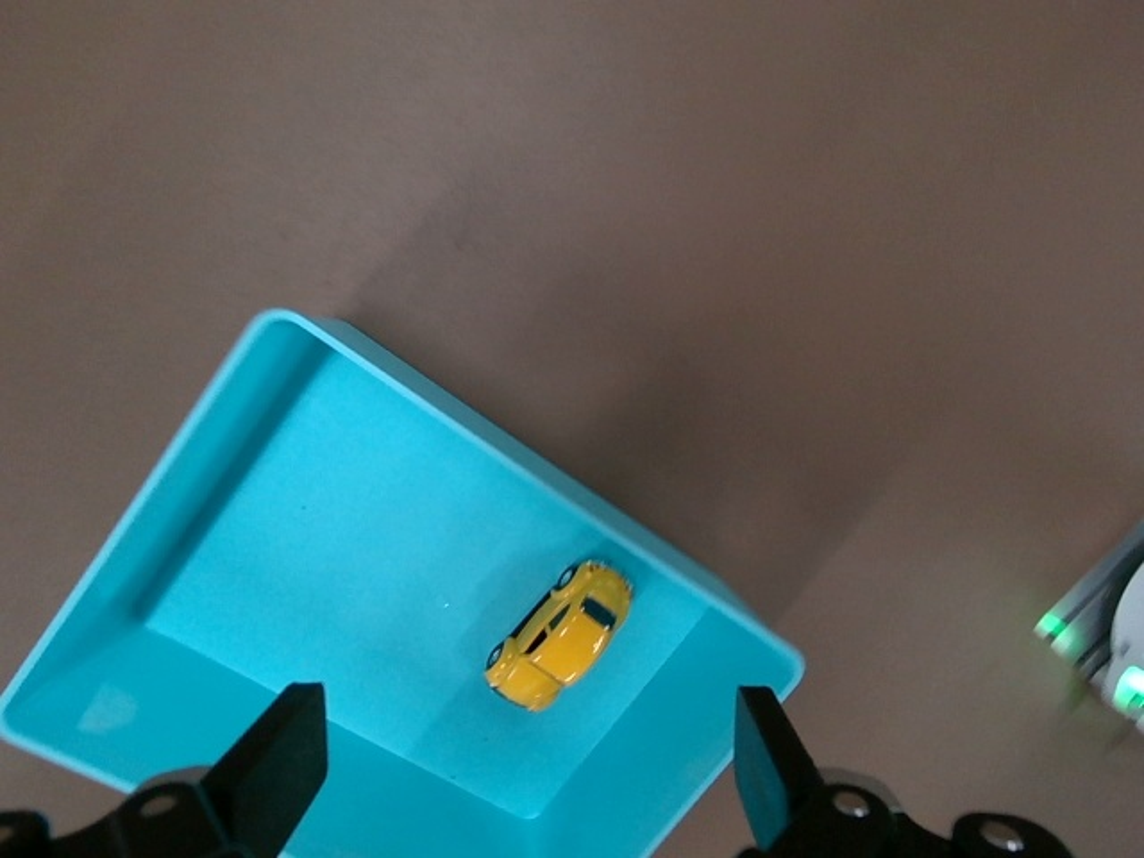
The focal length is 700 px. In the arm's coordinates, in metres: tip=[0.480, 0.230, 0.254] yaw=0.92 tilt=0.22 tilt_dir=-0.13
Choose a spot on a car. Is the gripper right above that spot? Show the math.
Car: pixel (560, 637)
Spot straight below the gripper: (514, 469)
Offset right in the image: about 0.022 m
Offset up in the image: about -0.121 m
Image right, in the arm's axes = (cos(yaw), sin(yaw)) = (cos(0.92), sin(0.92)) = (0.606, 0.796)
Image up, in the arm's axes = (-sin(yaw), cos(yaw)) = (-0.796, 0.606)
Move = offset right * image right + offset up * image up = 0.022 * (0.606, 0.796) + (-0.121) * (-0.796, 0.606) = (0.110, -0.056) m
New position = tip + move = (0.480, 0.230) + (0.110, -0.056) = (0.590, 0.174) m
Distance to move = sqrt(0.110^2 + (-0.056)^2) = 0.123 m
Lined up (within 0.02 m)? 0.123 >= 0.02, so no
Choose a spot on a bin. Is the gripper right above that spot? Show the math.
Bin: pixel (356, 386)
Spot straight below the gripper: (514, 469)
Offset right in the image: about -0.087 m
Offset up in the image: about 0.027 m
Image right, in the arm's axes = (cos(yaw), sin(yaw)) = (cos(0.92), sin(0.92)) = (0.606, 0.796)
Image up, in the arm's axes = (-sin(yaw), cos(yaw)) = (-0.796, 0.606)
Move = offset right * image right + offset up * image up = -0.087 * (0.606, 0.796) + 0.027 * (-0.796, 0.606) = (-0.074, -0.053) m
New position = tip + move = (0.480, 0.230) + (-0.074, -0.053) = (0.406, 0.177) m
Distance to move = sqrt((-0.074)^2 + (-0.053)^2) = 0.091 m
Lined up (within 0.02 m)? 0.091 >= 0.02, so no
